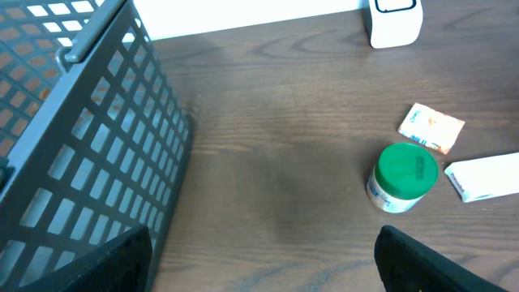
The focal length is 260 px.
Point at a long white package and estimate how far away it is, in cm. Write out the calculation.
Pixel: (483, 178)
Edges: (481, 158), (487, 198)
Size in pixels = √((487 - 481)² + (198 - 158)²) = 40 px
Physical size ≈ 5.4 cm
Distance = focal length × physical size / size in pixels = 260 × 5.4 / 40 = 35.1 cm
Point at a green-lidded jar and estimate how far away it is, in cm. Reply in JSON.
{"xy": [402, 179], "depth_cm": 30.4}
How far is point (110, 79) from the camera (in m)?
0.243
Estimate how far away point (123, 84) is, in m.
0.263
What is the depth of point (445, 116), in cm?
39.3
